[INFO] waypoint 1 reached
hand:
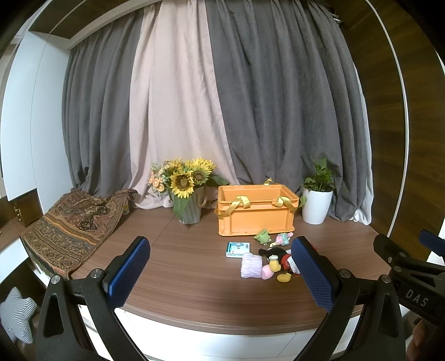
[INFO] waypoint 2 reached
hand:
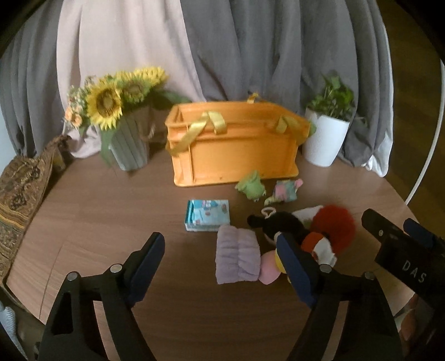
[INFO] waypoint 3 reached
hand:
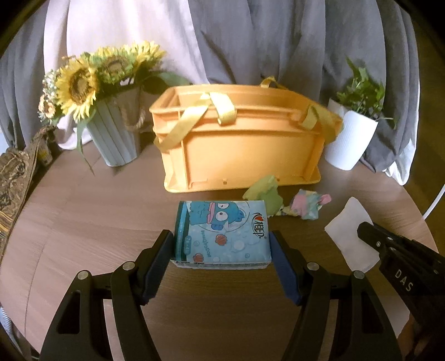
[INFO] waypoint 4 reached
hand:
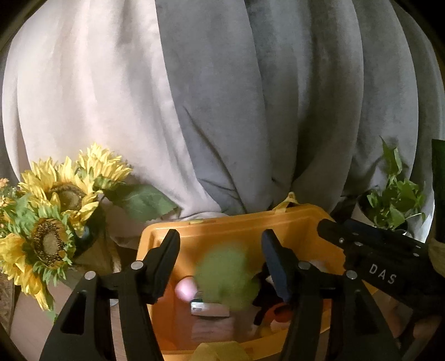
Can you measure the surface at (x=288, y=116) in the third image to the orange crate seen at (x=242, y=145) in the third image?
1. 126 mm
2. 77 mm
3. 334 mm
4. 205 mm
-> 2
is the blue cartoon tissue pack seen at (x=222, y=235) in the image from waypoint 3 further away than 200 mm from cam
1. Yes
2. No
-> 2
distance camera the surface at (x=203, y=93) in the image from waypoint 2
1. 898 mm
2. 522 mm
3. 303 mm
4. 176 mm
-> 2
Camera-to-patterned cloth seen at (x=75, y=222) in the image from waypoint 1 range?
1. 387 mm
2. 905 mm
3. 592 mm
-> 3
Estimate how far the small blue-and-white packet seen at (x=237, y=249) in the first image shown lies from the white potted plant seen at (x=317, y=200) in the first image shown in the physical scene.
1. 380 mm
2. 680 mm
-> 1
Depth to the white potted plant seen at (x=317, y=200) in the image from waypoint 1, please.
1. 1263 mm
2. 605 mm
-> 2
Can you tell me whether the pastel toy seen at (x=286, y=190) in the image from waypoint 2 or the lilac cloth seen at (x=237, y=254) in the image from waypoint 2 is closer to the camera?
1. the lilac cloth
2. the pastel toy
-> 1
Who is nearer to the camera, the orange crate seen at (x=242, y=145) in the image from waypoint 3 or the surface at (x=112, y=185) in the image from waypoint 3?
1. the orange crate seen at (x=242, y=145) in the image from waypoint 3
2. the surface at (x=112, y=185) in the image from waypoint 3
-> 1
